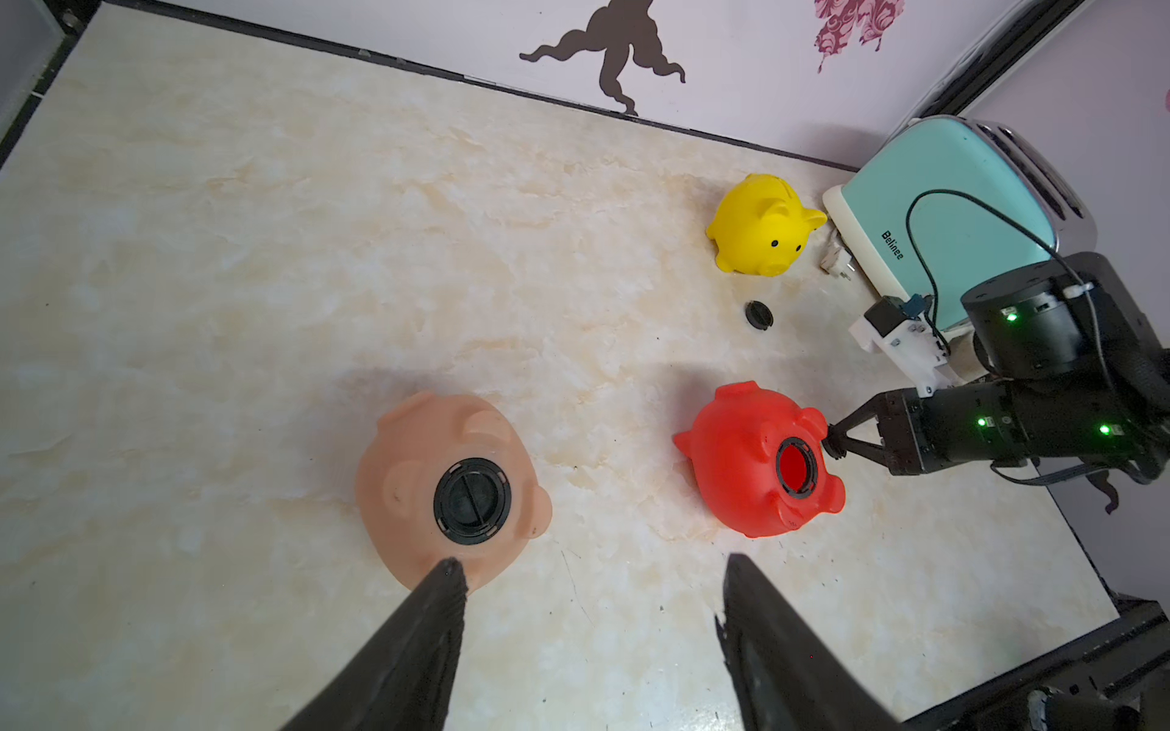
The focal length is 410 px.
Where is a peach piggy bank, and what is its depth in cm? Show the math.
Pixel: (453, 496)
Edges: (400, 404), (492, 578)
Size in the image = √((492 − 400)² + (578 − 404)²) = 197 px
Real size ≈ 11.0 cm
Depth = focal length × real size ÷ size in the image = 410 × 11.0 ÷ 197 = 22.9 cm
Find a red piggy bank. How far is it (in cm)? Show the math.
Pixel: (753, 437)
Edges: (698, 482), (827, 430)
Size in the image = √((827 − 698)² + (482 − 430)²) = 139 px
Real size ≈ 10.9 cm
Depth = focal length × real size ÷ size in the image = 410 × 10.9 ÷ 139 = 32.2 cm
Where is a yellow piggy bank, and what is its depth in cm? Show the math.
Pixel: (762, 226)
Edges: (722, 200), (794, 259)
Size in the image = √((794 − 722)² + (259 − 200)²) = 93 px
Real size ≈ 10.9 cm
Depth = focal length × real size ÷ size in the image = 410 × 10.9 ÷ 93 = 48.1 cm
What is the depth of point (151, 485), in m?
0.26
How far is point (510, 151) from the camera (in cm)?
50.1
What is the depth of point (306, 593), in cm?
26.5
